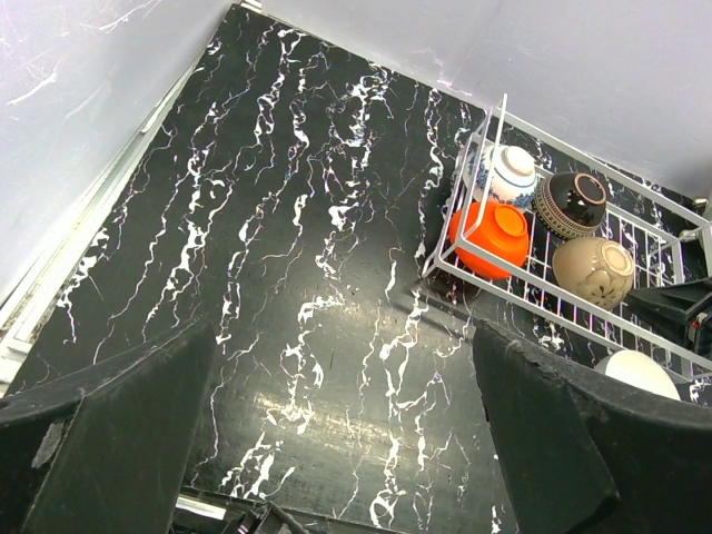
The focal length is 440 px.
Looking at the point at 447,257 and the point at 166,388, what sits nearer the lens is the point at 166,388.
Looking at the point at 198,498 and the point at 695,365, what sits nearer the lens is the point at 198,498.
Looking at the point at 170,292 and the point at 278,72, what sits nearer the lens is the point at 170,292.
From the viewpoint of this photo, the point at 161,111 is 57.9 cm away.
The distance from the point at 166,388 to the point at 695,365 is 83.5 cm.
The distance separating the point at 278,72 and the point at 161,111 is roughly 19.7 cm.
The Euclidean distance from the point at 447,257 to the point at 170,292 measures 35.1 cm.
